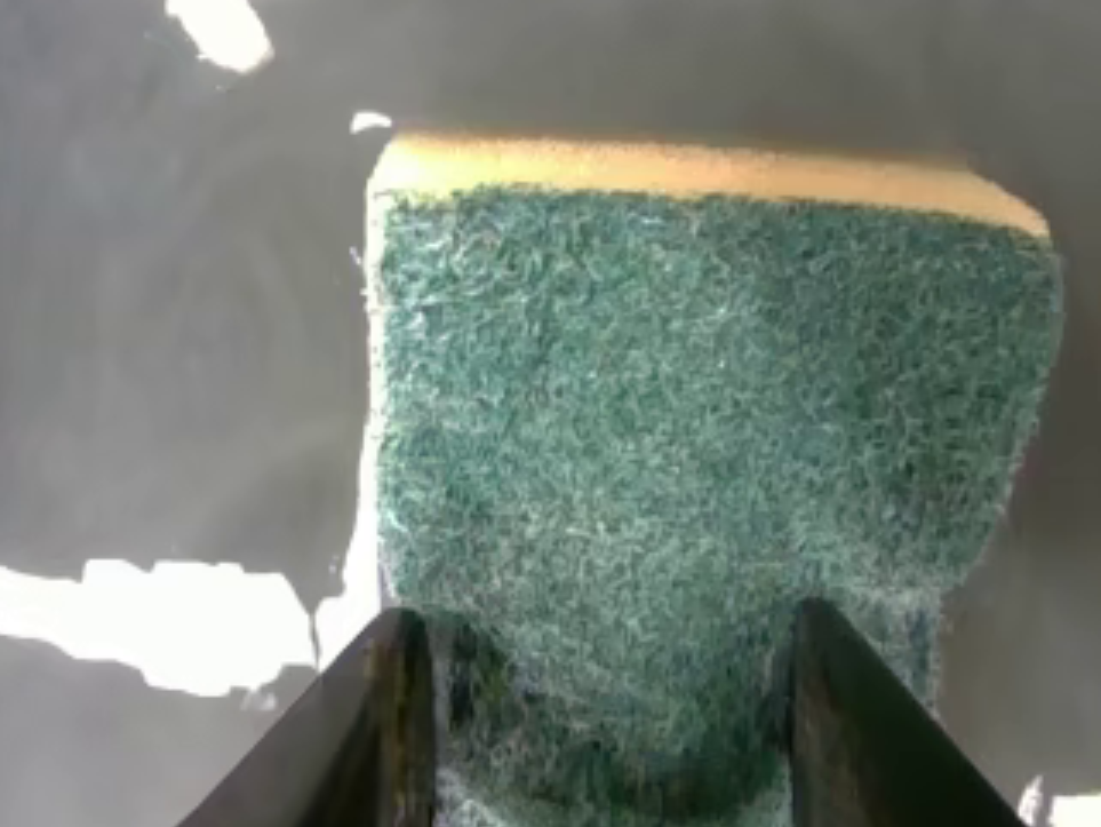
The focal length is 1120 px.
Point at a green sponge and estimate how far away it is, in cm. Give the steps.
Location: (715, 341)
Endpoints: (379, 511), (999, 511)
Apparent span = 999 − 379 = 620 px
Actual span ≈ 5.0 cm
Distance from the camera = focal length × actual span / apparent span = 1120 × 5.0 / 620 = 9.0 cm
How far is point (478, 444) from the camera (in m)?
0.09
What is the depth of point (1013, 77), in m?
0.11
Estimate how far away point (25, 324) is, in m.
0.11
